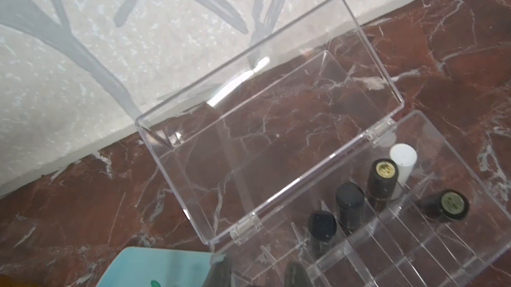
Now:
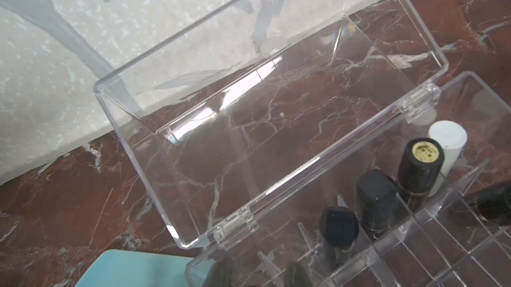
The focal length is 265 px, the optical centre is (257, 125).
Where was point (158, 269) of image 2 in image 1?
[173, 262]
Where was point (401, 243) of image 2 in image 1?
[371, 236]
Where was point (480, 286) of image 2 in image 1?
[427, 267]
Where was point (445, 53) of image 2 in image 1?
[411, 77]
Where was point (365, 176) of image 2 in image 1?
[342, 187]
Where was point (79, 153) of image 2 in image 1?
[89, 161]
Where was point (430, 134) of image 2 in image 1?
[390, 154]
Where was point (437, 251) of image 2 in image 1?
[398, 242]
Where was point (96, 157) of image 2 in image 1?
[107, 164]
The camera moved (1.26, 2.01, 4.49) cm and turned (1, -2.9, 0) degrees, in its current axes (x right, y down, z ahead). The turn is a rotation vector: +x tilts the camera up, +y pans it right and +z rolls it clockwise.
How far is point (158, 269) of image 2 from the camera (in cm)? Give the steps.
In image 1: (173, 262)
Lens distortion: small, but non-square pixels can throw off triangulation
Depth by eye: about 23.0 cm
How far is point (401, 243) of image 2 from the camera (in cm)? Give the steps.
In image 1: (371, 236)
Lens distortion: small, but non-square pixels can throw off triangulation
Depth by eye: about 19.0 cm
